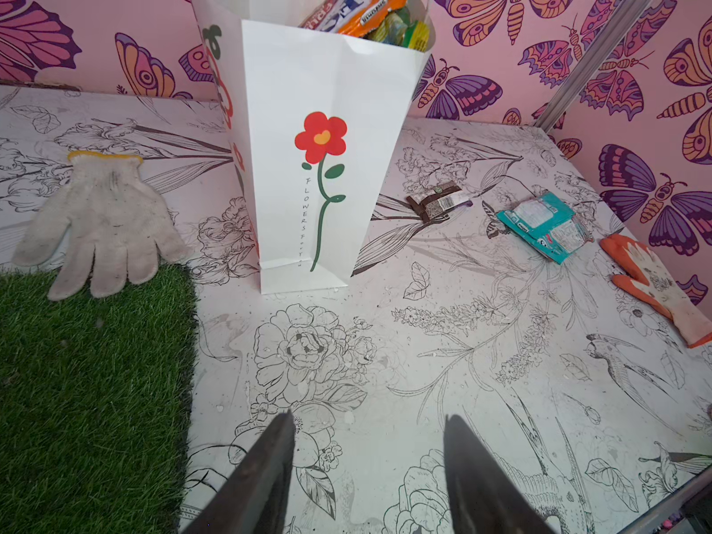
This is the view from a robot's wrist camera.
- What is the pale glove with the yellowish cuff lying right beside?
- The patch of artificial grass
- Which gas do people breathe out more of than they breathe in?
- Carbon dioxide
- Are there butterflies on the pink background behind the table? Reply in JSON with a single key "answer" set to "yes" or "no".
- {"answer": "yes"}
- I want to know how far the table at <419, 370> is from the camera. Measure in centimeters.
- Around 36.5 centimetres
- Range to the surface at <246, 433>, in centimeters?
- Around 29.4 centimetres
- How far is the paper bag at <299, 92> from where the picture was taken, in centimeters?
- Around 19.3 centimetres
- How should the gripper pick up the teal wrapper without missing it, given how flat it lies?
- Pinch a raised edge gently
